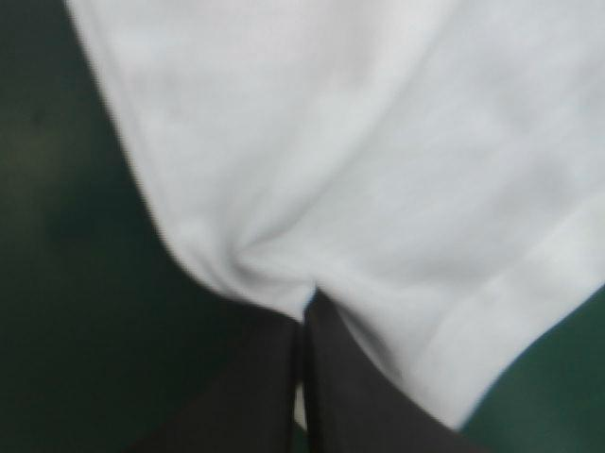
The range from the camera to point column 319, row 254 is 0.111 metres.
Point column 269, row 326 has a depth from the camera of 0.097 metres.
The depth at point column 242, row 83 is 0.095 metres.
Along the camera's viewing axis, point column 357, row 30 is 0.095 metres out.
Point column 126, row 270 lies at a distance from point column 248, row 78 of about 0.054 metres.
